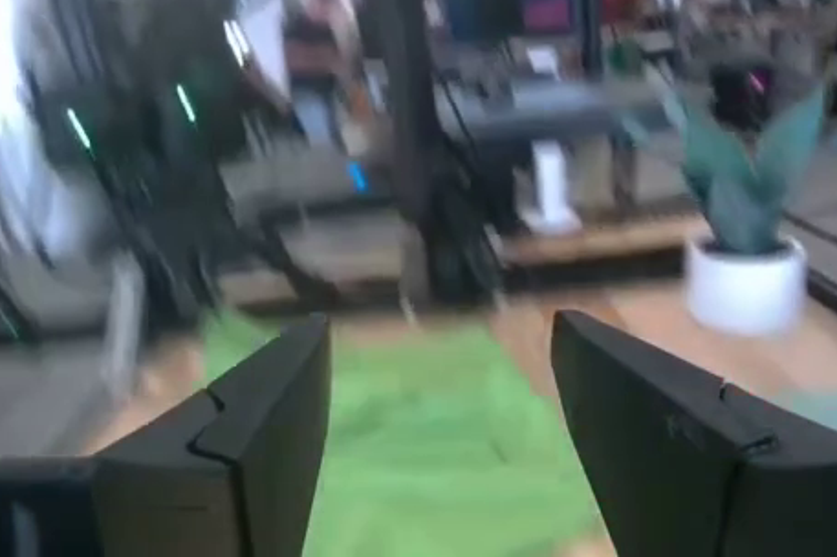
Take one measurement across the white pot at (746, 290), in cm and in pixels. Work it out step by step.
Actual size ≈ 7.1 cm
Opposite edges: (745, 336), (746, 257)
Size in pixels = sqrt((746 - 745)^2 + (336 - 257)^2) = 79 px
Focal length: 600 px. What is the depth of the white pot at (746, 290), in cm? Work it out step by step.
Depth = focal length * actual size / size in pixels = 600 * 7.1 / 79 = 53.9 cm
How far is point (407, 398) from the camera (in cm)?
48.3
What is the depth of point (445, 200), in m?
0.650
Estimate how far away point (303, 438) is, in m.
0.083
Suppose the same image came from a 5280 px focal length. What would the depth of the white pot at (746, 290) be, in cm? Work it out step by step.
Depth = focal length * actual size / size in pixels = 5280 * 7.1 / 79 = 474.5 cm
